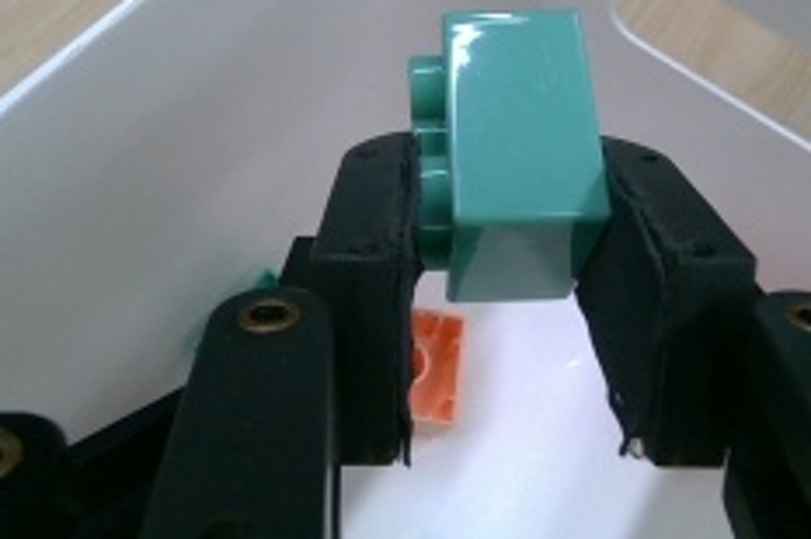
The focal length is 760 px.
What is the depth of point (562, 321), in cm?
24.8
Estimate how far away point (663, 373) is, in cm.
6.8
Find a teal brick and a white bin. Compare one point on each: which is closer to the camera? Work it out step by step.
Teal brick: at (520, 154), depth ~ 8.7 cm
White bin: at (134, 144), depth ~ 13.4 cm
Depths: 8.7 < 13.4
Closer: teal brick
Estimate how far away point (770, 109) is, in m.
0.306
